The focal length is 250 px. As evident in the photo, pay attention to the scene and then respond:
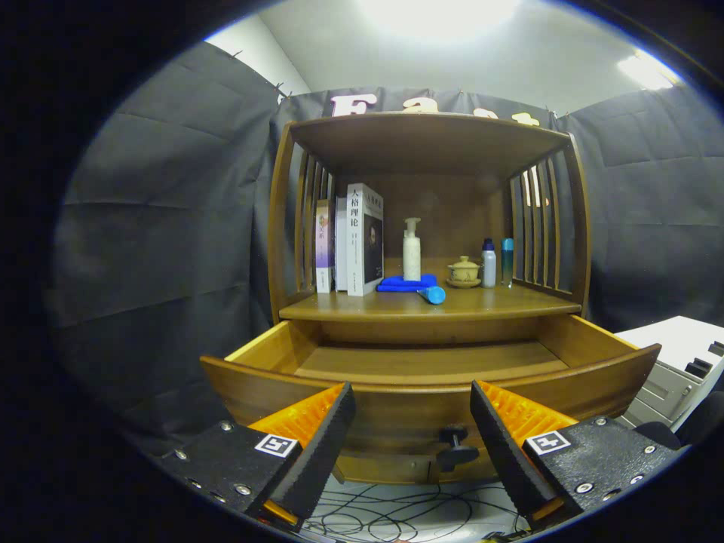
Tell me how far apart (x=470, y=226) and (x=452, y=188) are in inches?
5.61

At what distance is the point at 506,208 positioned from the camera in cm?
64.1

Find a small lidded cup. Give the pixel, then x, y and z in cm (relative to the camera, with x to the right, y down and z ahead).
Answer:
(464, 271), at (24.2, 0.0, 55.4)

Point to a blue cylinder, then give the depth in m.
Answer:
(434,294), 0.412 m

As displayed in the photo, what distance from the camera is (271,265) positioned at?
0.389m

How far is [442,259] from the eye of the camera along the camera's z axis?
689 millimetres

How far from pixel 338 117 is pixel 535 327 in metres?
0.633

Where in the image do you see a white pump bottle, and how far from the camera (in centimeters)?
[412, 250], 59.1 centimeters

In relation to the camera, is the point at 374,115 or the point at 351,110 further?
the point at 351,110

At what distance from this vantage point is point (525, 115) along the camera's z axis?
964 millimetres

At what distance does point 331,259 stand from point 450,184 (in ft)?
1.424

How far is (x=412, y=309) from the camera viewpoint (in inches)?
15.40

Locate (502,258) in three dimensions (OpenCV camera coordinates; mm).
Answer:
(365, -44, 572)

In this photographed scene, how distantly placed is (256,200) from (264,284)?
42.9 cm

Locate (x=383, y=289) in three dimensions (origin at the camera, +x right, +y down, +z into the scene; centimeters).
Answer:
(4.8, 4.6, 56.0)

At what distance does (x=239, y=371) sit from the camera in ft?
0.642

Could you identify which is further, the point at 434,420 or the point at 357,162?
the point at 357,162

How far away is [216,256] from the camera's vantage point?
2.811 feet

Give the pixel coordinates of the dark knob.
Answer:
(456, 446)

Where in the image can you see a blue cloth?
[404,286]

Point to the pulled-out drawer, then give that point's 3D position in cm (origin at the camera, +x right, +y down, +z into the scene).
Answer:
(430, 392), at (4.7, 10.3, 15.8)

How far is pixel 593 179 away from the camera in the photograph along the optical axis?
78.9 centimetres
